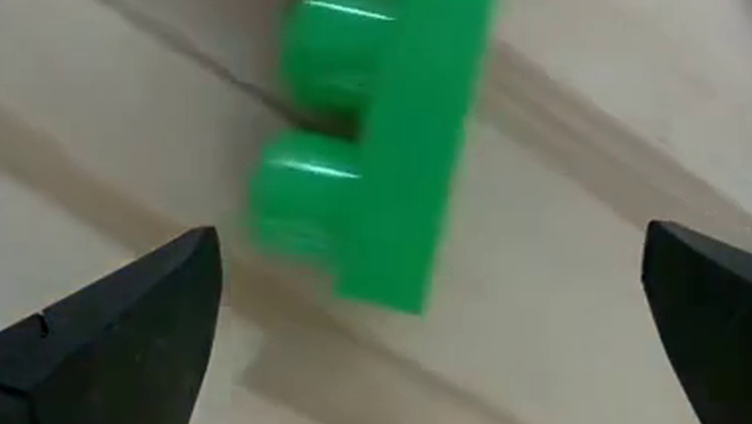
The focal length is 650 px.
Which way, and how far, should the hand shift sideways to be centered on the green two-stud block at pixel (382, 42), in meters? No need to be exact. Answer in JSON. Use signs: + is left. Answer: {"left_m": 0.01}
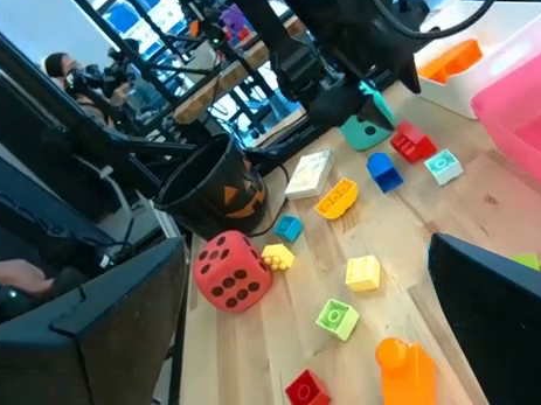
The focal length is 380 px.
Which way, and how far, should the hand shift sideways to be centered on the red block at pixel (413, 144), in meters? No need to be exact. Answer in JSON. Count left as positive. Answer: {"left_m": -0.17}
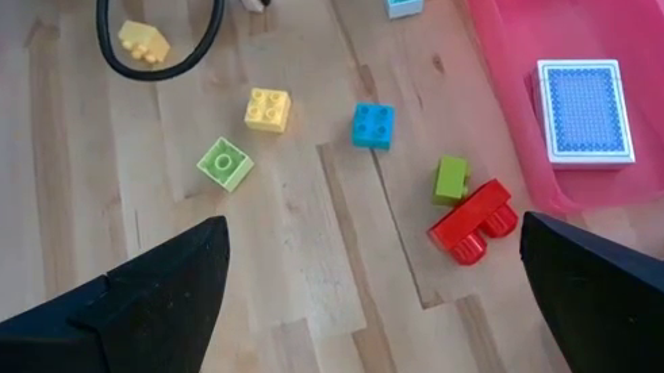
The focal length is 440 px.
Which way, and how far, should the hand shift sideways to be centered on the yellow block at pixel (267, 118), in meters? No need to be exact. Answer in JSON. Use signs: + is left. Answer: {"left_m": 0.08}
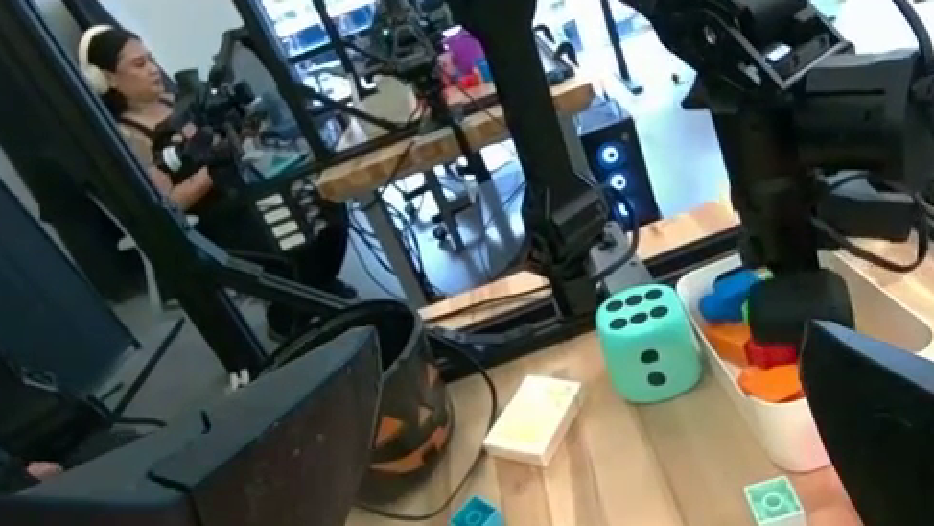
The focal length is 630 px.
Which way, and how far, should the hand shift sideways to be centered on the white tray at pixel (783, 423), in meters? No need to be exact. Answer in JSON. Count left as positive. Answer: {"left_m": -0.16}
